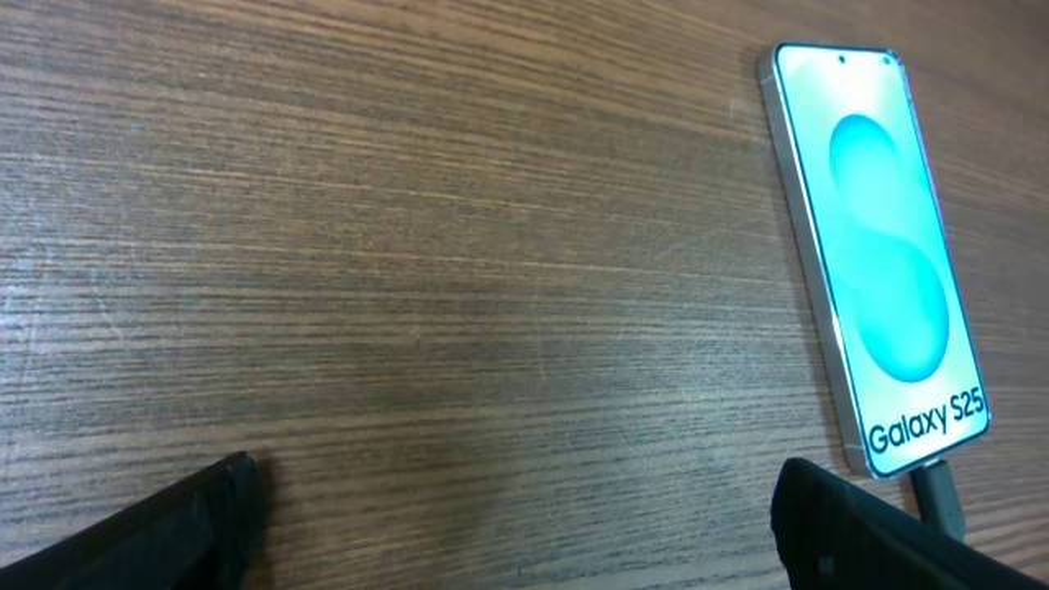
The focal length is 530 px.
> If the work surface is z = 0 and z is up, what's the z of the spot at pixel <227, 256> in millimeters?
Roughly 0 millimeters.
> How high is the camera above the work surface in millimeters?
Roughly 118 millimeters.
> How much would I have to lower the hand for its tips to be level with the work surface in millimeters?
Roughly 27 millimeters.
